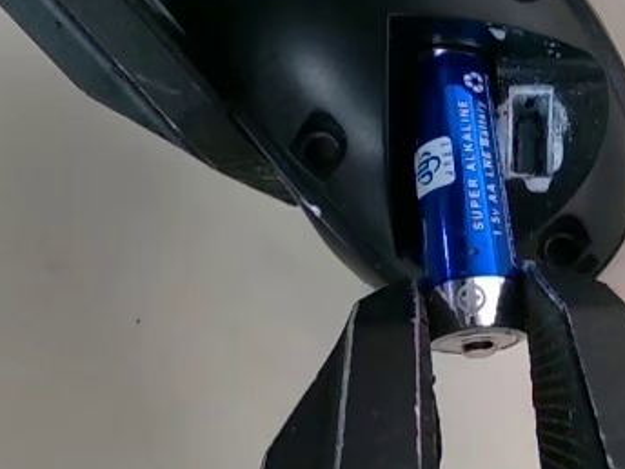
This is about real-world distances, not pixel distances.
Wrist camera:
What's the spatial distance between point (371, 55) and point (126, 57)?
3.6 cm

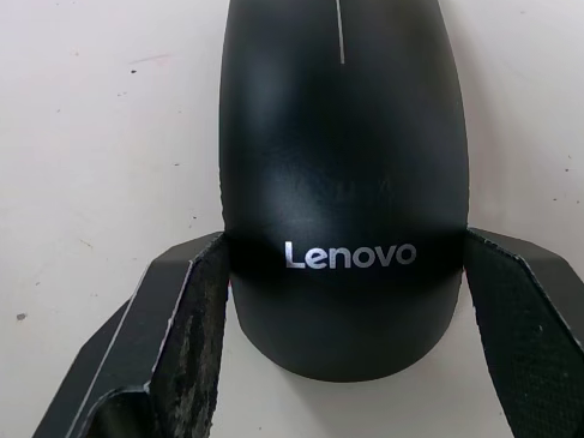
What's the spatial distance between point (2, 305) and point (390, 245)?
9.5 cm

